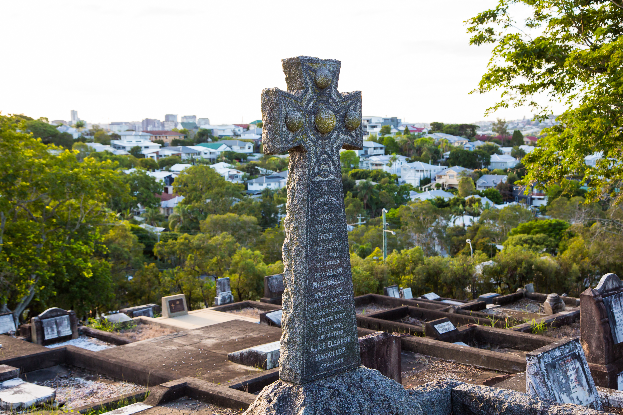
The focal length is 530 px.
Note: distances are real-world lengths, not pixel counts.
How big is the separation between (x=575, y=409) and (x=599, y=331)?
183 inches

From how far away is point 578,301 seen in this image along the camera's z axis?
585 inches

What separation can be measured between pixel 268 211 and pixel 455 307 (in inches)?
1178

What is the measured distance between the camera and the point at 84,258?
707 inches

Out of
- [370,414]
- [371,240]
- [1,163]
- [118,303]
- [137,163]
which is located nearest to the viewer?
[370,414]

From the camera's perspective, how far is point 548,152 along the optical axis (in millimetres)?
11961

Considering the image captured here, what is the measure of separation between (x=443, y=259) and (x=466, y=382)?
37.6ft

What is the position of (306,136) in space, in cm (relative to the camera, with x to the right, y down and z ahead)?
(-4, -60, 448)

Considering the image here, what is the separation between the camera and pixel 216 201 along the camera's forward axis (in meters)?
42.4

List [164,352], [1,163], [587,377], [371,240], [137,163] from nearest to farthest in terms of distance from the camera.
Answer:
[587,377] < [164,352] < [1,163] < [371,240] < [137,163]

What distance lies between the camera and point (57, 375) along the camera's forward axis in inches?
380

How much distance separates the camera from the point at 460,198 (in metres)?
55.6

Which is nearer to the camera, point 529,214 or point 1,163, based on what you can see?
point 1,163

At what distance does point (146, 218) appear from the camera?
147ft

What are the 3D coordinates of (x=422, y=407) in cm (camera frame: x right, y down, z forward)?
(99, 178, 471)

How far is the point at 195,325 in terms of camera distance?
1333cm

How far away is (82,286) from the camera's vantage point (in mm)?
18094

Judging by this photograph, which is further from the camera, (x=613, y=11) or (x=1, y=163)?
(x=1, y=163)

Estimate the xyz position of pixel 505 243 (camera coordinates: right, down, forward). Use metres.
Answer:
(10.32, 1.92, 28.25)

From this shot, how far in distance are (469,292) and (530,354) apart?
13.7 meters

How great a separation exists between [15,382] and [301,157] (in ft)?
21.6

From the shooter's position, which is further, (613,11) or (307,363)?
(613,11)

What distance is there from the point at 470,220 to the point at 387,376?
39897 millimetres
